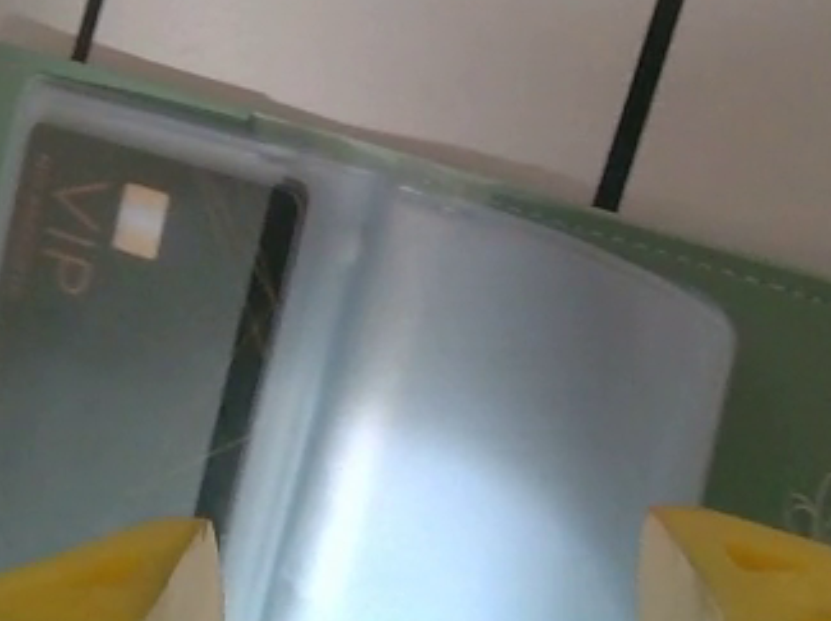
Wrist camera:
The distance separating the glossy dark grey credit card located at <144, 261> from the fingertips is 0.09 metres.
